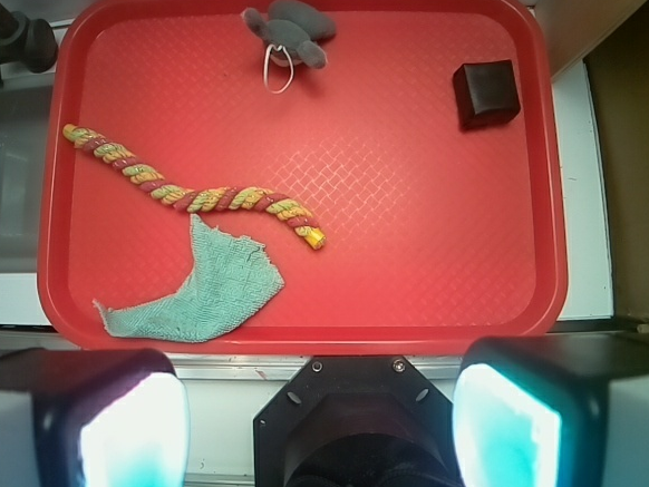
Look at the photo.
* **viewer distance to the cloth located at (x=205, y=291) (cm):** 28
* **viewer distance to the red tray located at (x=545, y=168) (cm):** 29
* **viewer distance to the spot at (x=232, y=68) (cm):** 30
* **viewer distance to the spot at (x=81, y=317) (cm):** 28
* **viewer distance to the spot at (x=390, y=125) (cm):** 30
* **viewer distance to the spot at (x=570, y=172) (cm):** 31
